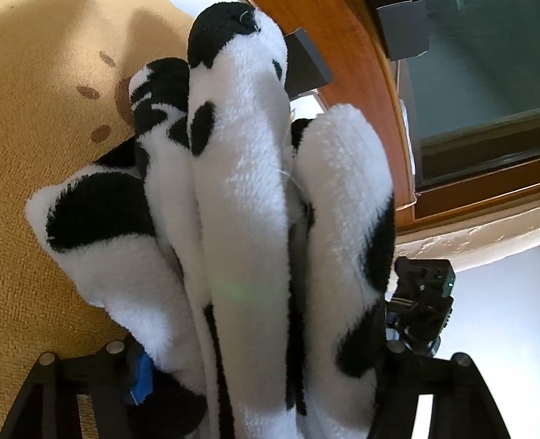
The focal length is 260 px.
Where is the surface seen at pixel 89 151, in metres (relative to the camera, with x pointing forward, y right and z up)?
(0.097, -0.086, 0.034)

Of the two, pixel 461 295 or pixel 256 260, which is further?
pixel 461 295

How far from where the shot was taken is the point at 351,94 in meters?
0.34

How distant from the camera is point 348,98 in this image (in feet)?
1.13

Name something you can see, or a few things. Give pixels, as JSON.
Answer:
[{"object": "yellow paw-print blanket", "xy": [2, 178]}, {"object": "dark window", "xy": [499, 70]}]

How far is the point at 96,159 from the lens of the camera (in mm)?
100

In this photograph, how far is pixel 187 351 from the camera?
6.9 cm

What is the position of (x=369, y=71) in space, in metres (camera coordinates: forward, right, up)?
(0.290, 0.139, 0.203)

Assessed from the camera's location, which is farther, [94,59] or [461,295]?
[461,295]

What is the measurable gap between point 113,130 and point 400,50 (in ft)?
1.03

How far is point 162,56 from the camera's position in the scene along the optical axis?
6.00 inches

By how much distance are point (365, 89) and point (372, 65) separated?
4.7cm

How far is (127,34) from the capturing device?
124mm

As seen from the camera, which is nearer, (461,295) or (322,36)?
(322,36)

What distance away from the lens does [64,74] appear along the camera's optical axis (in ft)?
0.28

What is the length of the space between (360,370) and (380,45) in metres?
0.33

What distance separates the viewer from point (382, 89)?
318 mm

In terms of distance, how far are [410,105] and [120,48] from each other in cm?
56.1
